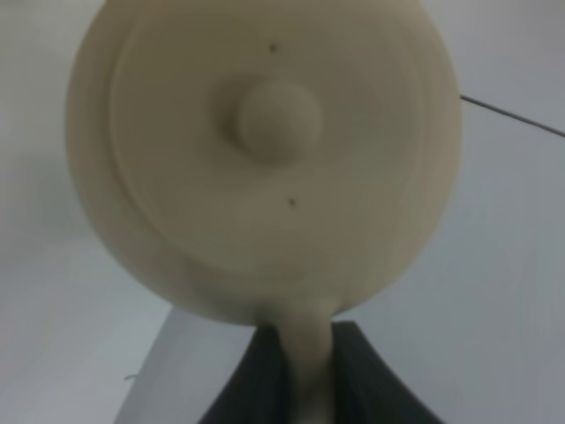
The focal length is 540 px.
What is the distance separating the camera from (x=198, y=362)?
36.5cm

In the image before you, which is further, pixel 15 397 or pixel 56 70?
pixel 15 397

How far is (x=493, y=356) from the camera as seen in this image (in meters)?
0.299

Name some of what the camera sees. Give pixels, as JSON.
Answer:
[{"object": "squat round beige ceramic teapot", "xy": [265, 159]}]

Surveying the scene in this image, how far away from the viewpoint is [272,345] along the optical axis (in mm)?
104

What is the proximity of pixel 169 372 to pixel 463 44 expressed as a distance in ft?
0.889

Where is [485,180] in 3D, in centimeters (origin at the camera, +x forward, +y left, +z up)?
(29.4, -10.9, 1.8)

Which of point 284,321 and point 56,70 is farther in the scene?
point 56,70

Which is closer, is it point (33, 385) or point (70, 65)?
point (70, 65)

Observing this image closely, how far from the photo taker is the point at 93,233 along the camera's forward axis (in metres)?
0.253

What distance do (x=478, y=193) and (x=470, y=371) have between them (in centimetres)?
10.0

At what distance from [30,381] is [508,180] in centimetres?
26.5

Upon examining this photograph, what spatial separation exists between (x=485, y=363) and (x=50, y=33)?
266 mm

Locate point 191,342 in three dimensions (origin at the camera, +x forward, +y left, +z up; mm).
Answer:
(364, 63, -87)

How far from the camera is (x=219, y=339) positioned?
364 millimetres

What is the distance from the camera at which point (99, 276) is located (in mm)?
271

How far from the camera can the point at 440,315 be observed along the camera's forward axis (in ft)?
0.993

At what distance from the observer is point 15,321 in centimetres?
23.6
